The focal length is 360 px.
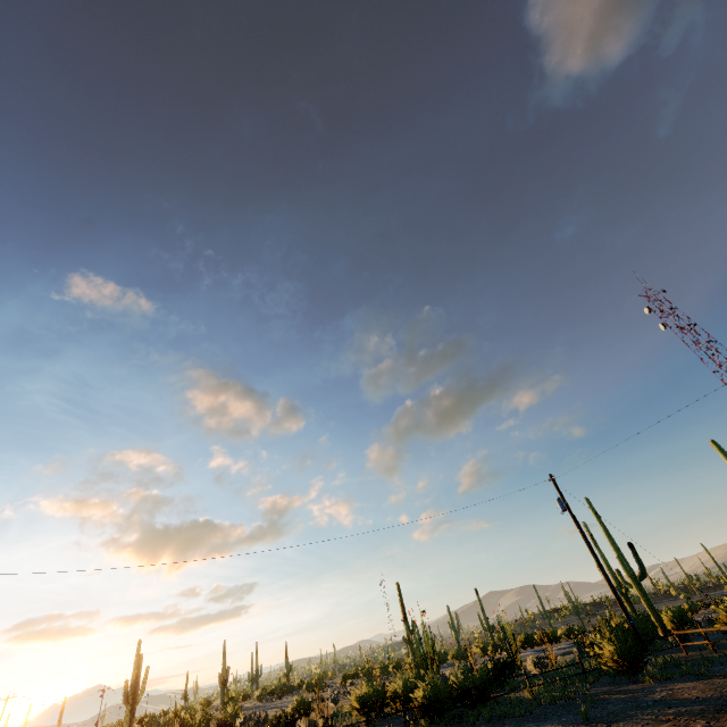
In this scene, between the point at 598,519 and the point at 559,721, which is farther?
the point at 598,519

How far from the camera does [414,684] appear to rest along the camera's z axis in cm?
1889

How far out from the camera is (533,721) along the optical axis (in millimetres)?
11195

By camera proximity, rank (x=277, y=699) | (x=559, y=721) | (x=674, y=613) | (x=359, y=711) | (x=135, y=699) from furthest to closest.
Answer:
1. (x=277, y=699)
2. (x=135, y=699)
3. (x=674, y=613)
4. (x=359, y=711)
5. (x=559, y=721)

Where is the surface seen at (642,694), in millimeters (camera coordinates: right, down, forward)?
(8895, 10561, 11594)

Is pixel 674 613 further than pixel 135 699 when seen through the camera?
No

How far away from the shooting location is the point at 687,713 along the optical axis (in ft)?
28.8

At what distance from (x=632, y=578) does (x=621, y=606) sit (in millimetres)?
9845

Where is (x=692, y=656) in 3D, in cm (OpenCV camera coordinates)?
(1469, 1306, 1623)

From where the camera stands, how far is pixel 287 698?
56.8 meters

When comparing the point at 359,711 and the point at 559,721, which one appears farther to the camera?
the point at 359,711

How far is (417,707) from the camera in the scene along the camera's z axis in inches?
543

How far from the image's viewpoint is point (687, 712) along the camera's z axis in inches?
349

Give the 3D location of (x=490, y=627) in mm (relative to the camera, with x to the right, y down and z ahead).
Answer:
(20656, 43072, 59281)

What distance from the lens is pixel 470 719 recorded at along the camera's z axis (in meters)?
12.5

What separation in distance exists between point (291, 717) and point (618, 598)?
19.1 metres

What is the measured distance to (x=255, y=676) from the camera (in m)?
77.4

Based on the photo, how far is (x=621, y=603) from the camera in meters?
17.6

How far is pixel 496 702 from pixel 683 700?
7077 mm

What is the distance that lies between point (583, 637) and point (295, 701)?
20.4 m

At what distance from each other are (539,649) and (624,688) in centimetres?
3517

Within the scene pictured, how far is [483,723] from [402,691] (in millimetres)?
7829

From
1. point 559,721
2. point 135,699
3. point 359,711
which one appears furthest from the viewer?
point 135,699
